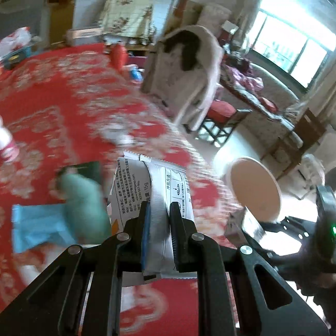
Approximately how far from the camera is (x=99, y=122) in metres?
0.360

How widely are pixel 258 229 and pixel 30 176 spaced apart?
0.404 metres

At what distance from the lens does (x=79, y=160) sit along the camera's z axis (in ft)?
0.939

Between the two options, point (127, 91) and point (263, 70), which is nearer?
point (127, 91)

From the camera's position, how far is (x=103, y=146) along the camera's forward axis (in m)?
0.323

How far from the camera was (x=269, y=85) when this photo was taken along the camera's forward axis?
2.089m

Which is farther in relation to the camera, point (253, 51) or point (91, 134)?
point (253, 51)

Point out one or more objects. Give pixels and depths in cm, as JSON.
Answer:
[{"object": "thin silver paper packet", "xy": [158, 181], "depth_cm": 13.1}]

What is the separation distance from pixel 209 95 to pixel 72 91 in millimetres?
622

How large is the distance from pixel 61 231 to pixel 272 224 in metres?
0.335

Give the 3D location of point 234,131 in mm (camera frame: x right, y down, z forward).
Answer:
(888, -473, 1953)

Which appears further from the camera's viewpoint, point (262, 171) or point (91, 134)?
point (262, 171)

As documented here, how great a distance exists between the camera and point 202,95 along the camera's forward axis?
72.4 cm

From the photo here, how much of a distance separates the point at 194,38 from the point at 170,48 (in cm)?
18.3

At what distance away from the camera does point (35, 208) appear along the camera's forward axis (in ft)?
0.635

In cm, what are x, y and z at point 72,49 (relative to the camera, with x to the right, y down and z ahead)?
(-43.9, -56.4, 49.3)

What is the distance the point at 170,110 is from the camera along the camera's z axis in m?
0.938

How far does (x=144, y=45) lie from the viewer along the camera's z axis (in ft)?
7.463
